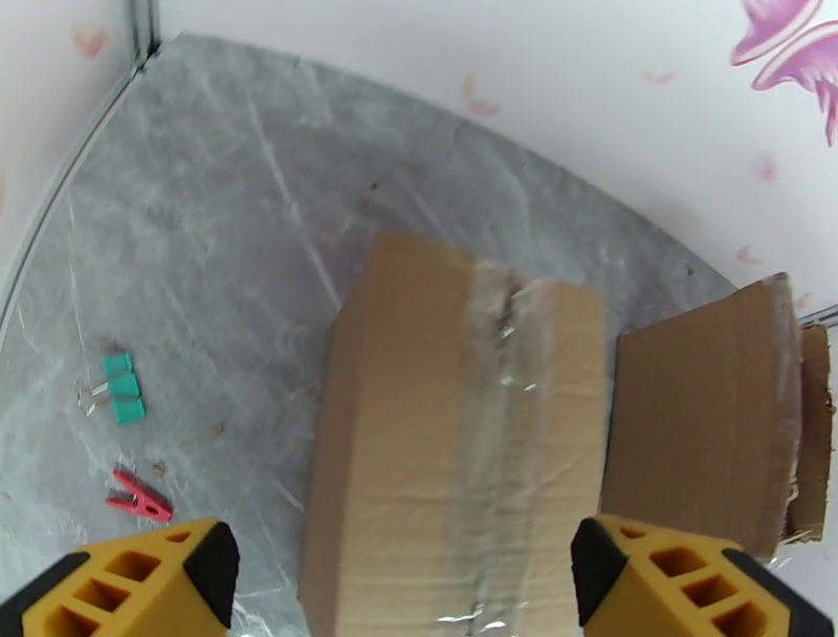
**Question:** If a waterline drawn on the image rose steadily from its bottom edge, which of the green binder clip located at [120, 386] or the red clip located at [137, 499] would it reach first?
**Answer:** the red clip

**Question:** Trimming the picture strip by strip from its bottom, does the red clip located at [137, 499] survive longer than the green binder clip located at [120, 386]?
**Answer:** no

**Question:** If the robot shifts sideways to the camera's left, does it go away from or toward the green binder clip located at [120, 386]?
**Answer:** toward

